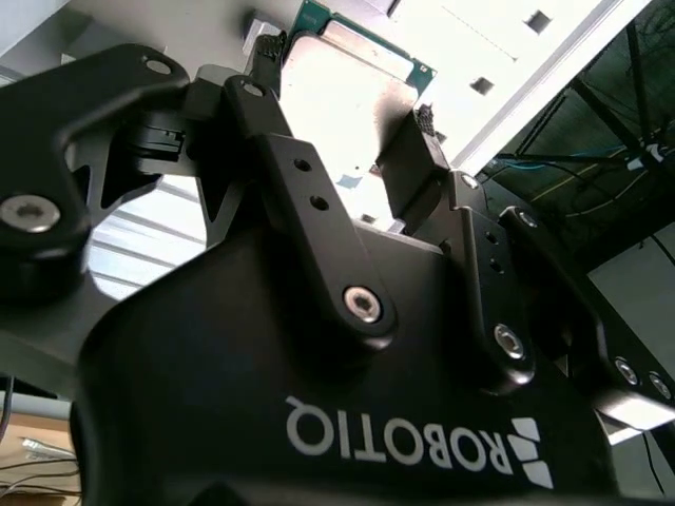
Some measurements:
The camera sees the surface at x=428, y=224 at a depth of 13 centimeters.
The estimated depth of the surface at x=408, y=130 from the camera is 15 centimeters.
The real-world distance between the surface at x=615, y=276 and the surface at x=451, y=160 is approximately 113 centimeters.
